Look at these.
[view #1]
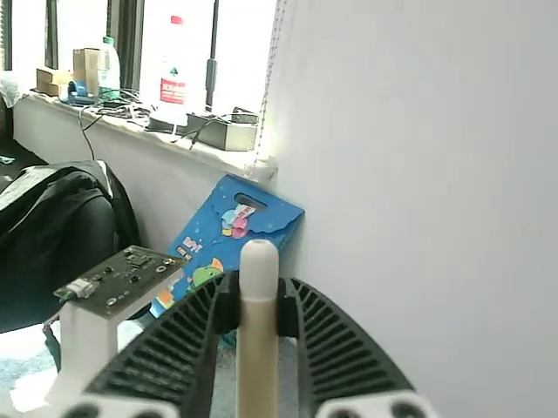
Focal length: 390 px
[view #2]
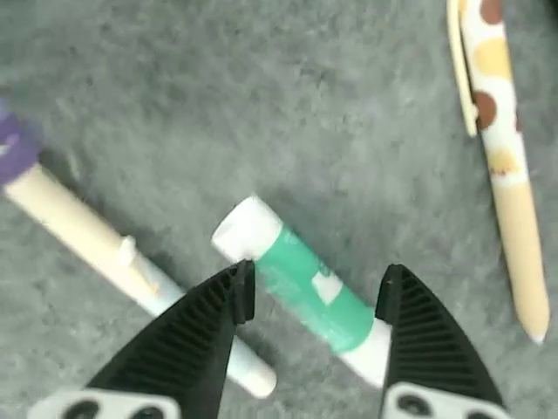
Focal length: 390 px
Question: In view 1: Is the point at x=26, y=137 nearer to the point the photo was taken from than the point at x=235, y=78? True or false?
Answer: False.

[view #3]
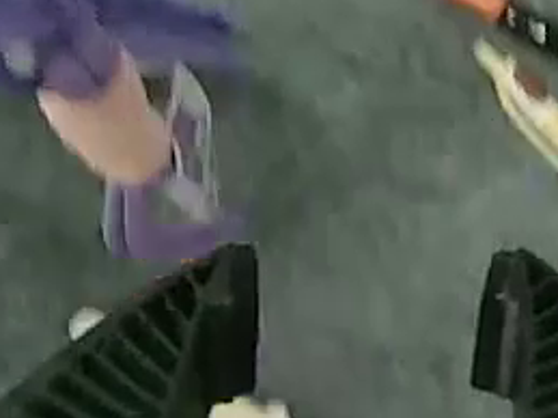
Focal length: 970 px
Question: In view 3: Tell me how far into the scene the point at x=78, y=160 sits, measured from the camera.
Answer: Roughly 31.3 cm.

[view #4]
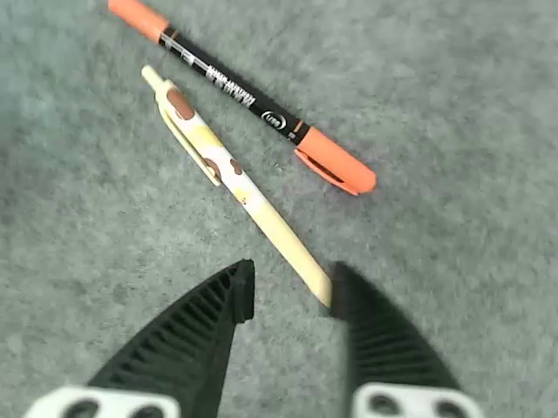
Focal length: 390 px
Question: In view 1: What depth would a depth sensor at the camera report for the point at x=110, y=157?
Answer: Roughly 97.1 cm.

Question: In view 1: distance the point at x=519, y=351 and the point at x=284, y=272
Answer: Roughly 33.5 cm.

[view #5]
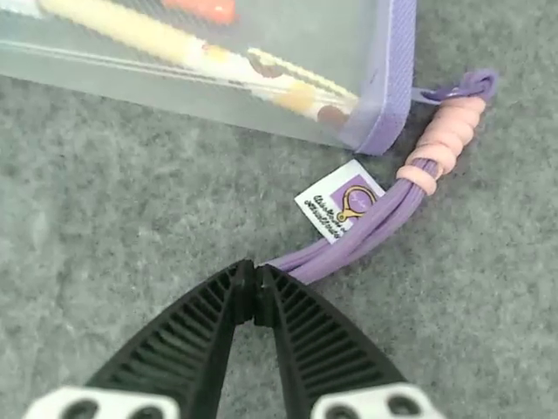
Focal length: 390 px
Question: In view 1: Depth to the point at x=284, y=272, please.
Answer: Roughly 63.0 cm.

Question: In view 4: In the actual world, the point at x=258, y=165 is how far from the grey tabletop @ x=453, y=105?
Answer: Roughly 10.4 cm.

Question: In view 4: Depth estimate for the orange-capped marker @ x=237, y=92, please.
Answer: Roughly 17.4 cm.

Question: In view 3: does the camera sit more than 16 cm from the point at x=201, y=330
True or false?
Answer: False.

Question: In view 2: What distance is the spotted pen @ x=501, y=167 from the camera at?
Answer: Roughly 12.5 cm.

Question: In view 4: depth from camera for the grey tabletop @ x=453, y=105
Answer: Roughly 20.0 cm.

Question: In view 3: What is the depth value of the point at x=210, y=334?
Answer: Roughly 11.7 cm.

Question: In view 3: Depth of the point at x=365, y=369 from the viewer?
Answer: Roughly 29.2 cm.

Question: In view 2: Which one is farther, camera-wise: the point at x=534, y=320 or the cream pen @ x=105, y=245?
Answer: The point at x=534, y=320.

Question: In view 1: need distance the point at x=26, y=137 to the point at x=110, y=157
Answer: Roughly 58.4 cm.

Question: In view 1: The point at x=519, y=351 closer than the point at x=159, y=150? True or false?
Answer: True.

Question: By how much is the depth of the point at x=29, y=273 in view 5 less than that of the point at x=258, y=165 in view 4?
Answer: 5.9 cm.

